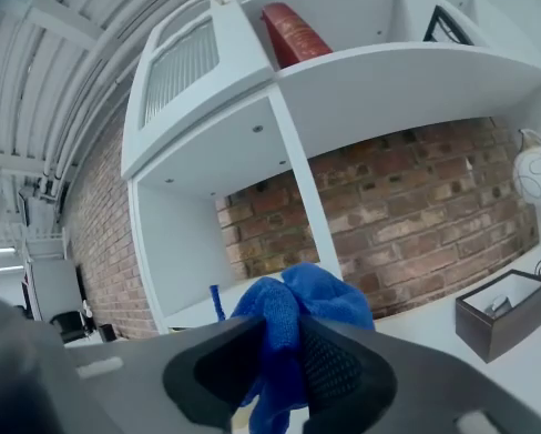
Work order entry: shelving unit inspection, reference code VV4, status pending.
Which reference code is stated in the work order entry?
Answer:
VV4
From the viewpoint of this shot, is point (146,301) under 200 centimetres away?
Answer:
Yep
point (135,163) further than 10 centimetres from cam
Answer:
Yep
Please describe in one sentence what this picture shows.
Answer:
A gripper is holding a piece of fabric in front of a white shelving unit set against a brick wall, with exposed pipes along the ceiling at the left.
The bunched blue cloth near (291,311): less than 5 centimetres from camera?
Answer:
Nope
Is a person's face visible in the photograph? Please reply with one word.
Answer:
No
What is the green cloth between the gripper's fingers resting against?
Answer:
The cloth is blue, not green.
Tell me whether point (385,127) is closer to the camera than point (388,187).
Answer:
Yep
